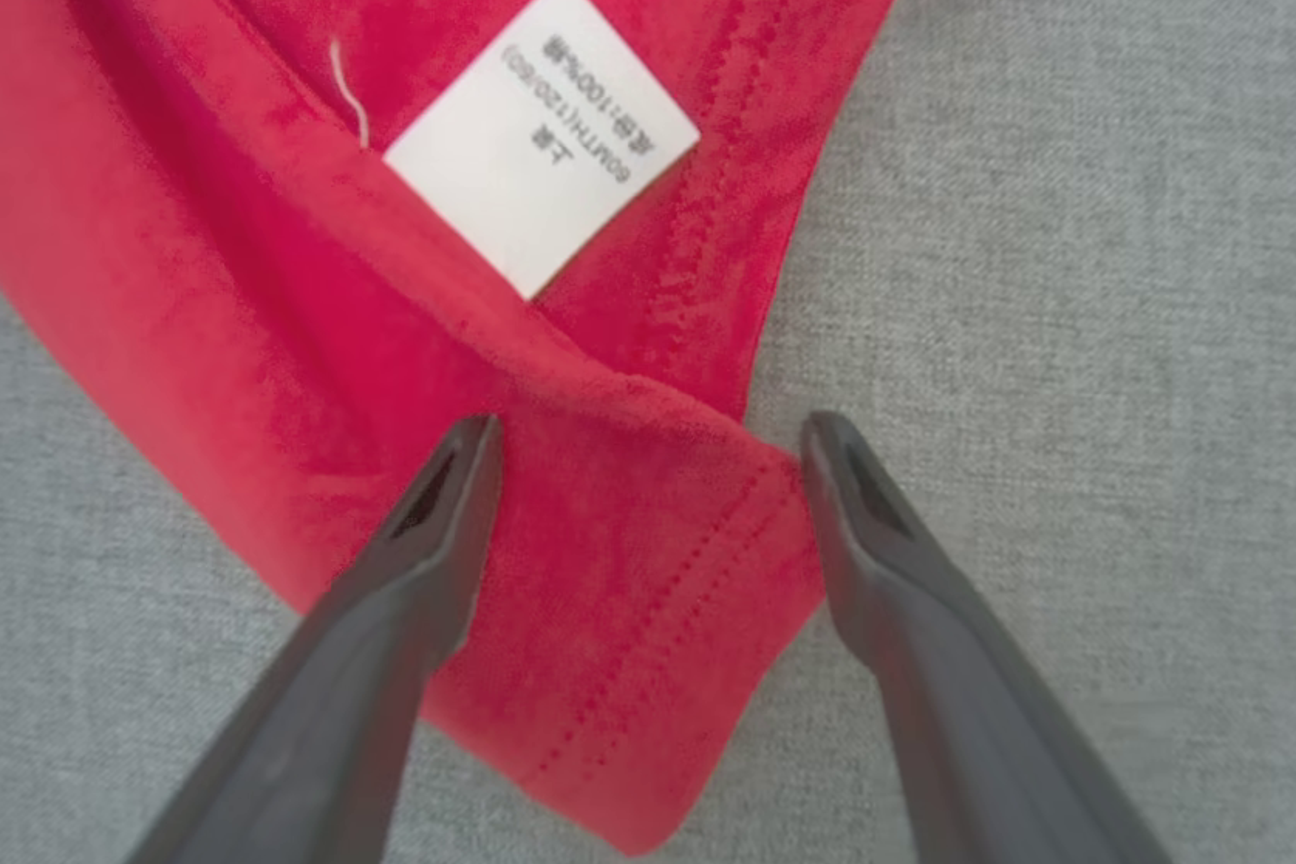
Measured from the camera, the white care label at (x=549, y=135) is 0.096 m away.
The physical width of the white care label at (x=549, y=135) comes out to 0.032 m.
